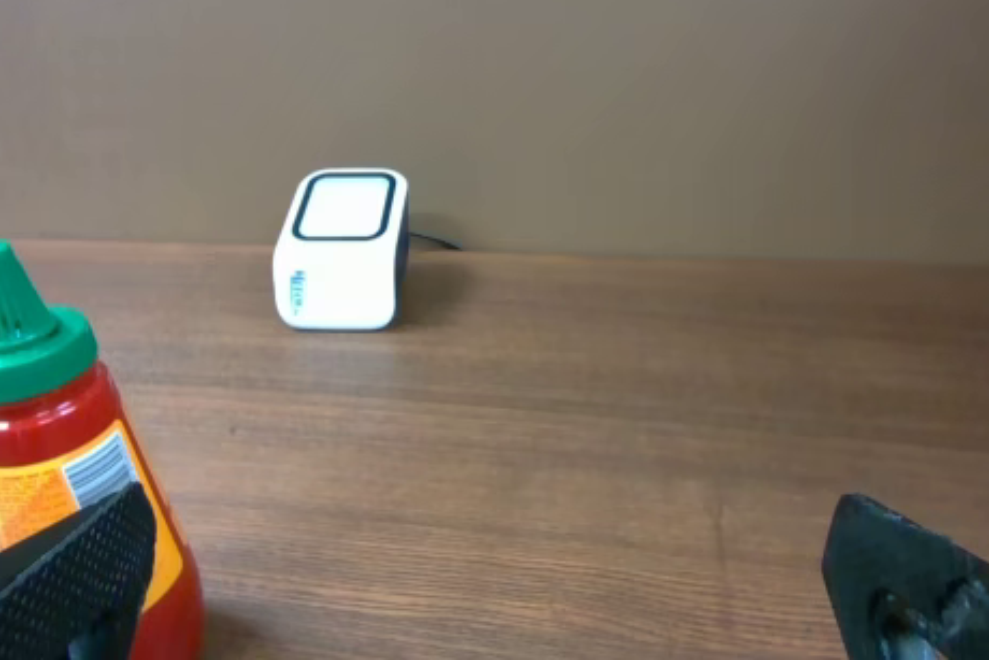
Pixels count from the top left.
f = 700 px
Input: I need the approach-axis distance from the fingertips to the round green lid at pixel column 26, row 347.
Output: 108 millimeters.
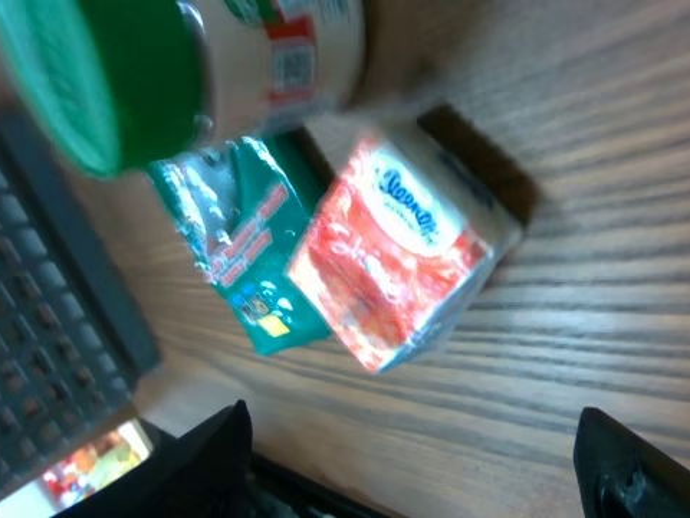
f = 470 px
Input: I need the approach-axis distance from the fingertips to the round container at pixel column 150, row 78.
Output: 40 millimeters.
